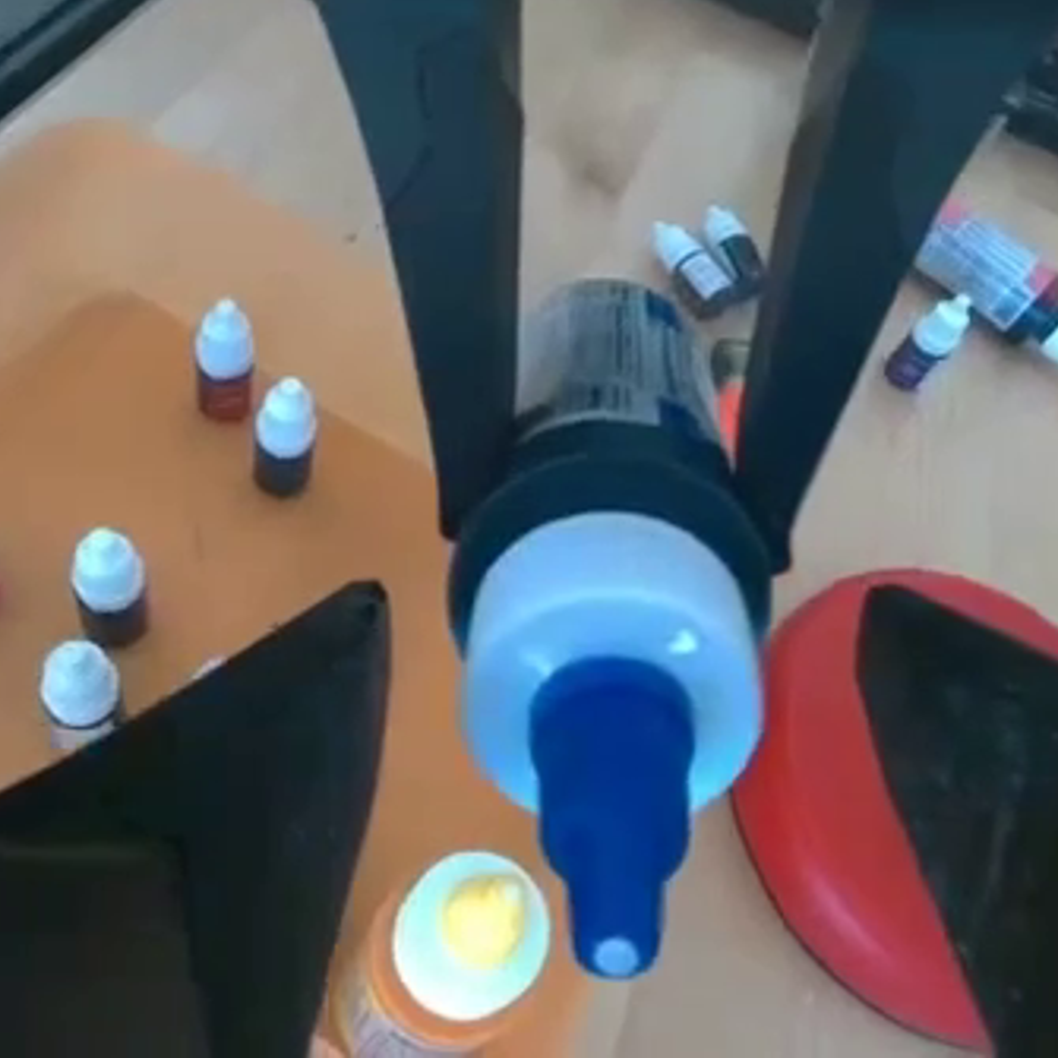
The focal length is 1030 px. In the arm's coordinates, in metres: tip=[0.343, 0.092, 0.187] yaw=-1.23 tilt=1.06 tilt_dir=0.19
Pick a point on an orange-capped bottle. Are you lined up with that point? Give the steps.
Orange-capped bottle: pixel (453, 933)
Where the gripper would land if lowered straight down: (626, 660)
Offset right in the picture: about -0.001 m
Offset up in the picture: about -0.003 m
Picture right, in the arm's axes = (cos(yaw), sin(yaw)) = (cos(-1.23), sin(-1.23)) = (0.334, -0.942)
Picture up, in the arm's axes = (-sin(yaw), cos(yaw)) = (0.942, 0.334)
Move = offset right * picture right + offset up * picture up = -0.001 * (0.334, -0.942) + (-0.003) * (0.942, 0.334) = (-0.003, 0.000) m
New position = tip + move = (0.343, 0.092) + (-0.003, 0.000) = (0.340, 0.092) m
Length of the move = sqrt((-0.003)^2 + 0.000^2) = 0.003 m
Lined up (within 0.02 m)? 0.003 < 0.02, so yes
